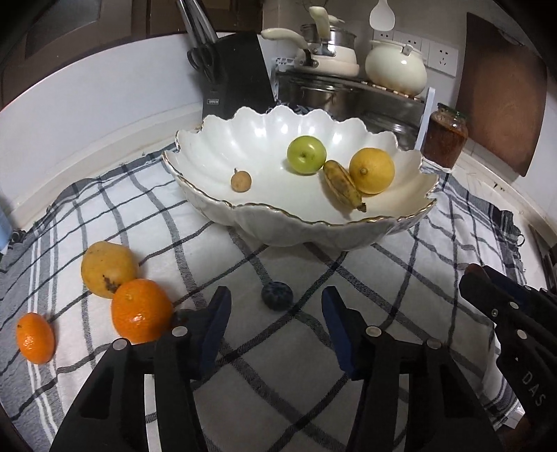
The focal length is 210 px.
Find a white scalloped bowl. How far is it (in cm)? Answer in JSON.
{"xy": [202, 159], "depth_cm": 22.9}
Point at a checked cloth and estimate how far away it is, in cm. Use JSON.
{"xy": [277, 391], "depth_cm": 10.3}
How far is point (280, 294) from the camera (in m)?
0.14
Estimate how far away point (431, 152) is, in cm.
36.5
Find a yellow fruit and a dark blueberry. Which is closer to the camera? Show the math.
Yellow fruit: pixel (372, 167), depth ≈ 20.0 cm
Dark blueberry: pixel (277, 295), depth ≈ 13.9 cm
Compare the depths: 13.9 < 20.0
Closer to the camera: dark blueberry
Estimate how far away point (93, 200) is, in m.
0.23
